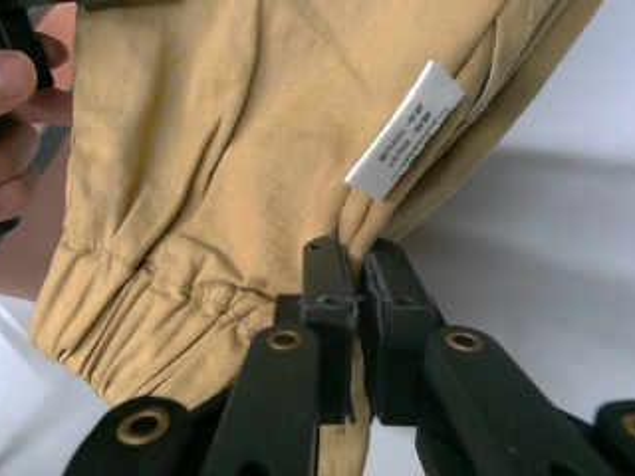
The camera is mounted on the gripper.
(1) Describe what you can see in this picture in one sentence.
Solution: A black gripper is holding a tan piece of clothing with a gathered edge and a small white tag, while a hand holding something black is partly visible at the left, above a pale surface.
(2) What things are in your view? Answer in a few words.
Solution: Tan garment, white tag, black gripper, a person's hand, pale surface
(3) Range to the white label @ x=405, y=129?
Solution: 7.9 cm
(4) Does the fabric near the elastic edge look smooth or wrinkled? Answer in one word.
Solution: Wrinkled
